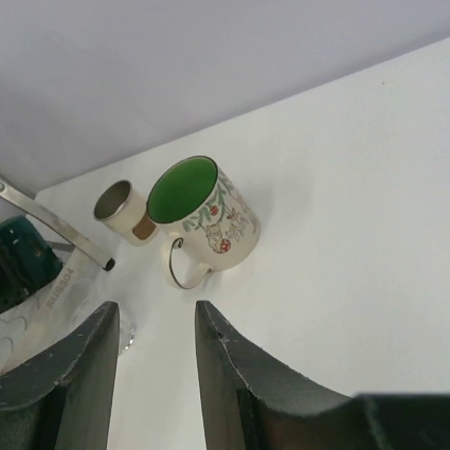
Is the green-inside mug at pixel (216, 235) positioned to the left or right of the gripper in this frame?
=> The answer is right.
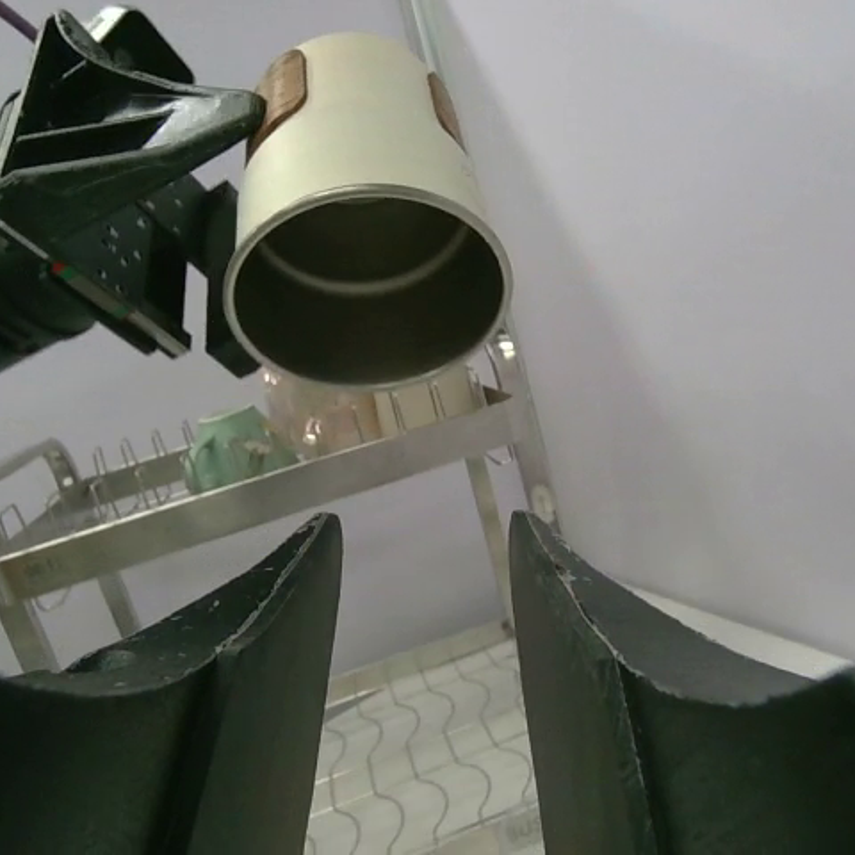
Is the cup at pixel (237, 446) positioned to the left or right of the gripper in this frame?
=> The answer is left.
